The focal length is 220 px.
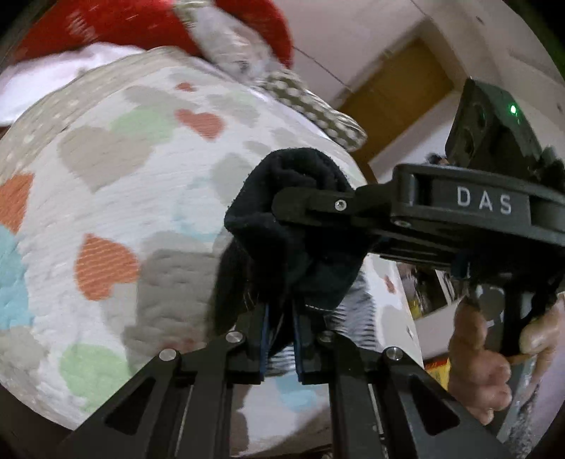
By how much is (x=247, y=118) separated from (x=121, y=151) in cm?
29.3

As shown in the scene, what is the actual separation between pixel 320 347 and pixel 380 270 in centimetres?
38.4

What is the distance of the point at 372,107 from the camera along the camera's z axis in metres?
2.27

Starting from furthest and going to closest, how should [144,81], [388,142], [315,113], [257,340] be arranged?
[388,142] → [315,113] → [144,81] → [257,340]

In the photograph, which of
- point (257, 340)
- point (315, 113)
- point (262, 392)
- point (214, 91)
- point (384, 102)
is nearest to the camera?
point (257, 340)

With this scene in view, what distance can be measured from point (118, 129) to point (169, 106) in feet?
0.39

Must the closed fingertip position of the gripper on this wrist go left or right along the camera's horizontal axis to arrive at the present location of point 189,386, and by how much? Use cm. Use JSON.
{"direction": "left", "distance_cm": 3.3}

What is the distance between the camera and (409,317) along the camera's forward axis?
0.40m

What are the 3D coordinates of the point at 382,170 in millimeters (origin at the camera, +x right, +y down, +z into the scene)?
(1465, -956, 2750)

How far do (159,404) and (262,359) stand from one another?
1.65 inches

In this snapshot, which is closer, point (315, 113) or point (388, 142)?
point (315, 113)

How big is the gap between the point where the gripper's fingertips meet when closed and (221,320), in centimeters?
7.2

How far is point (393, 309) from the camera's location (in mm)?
368

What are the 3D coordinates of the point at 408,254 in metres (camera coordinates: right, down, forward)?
(0.067, 0.009, 0.099)

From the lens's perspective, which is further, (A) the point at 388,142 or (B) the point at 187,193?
(A) the point at 388,142

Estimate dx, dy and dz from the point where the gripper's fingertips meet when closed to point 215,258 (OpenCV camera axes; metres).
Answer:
(-0.062, -0.015, 0.073)

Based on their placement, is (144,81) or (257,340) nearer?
(257,340)

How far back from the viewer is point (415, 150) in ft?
7.68

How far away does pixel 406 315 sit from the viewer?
400 mm

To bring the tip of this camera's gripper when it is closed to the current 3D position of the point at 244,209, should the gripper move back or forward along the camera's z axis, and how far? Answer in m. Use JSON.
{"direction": "back", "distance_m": 0.024}

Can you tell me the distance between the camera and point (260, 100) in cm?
53.1

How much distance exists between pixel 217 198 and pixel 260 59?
669 mm

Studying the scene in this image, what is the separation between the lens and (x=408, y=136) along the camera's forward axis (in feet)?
8.09

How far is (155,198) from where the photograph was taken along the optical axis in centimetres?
19.3

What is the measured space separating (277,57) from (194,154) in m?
0.83

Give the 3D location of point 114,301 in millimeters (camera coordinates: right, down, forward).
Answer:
(-124, 48, 123)

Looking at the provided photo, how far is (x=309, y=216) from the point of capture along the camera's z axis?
0.09 meters
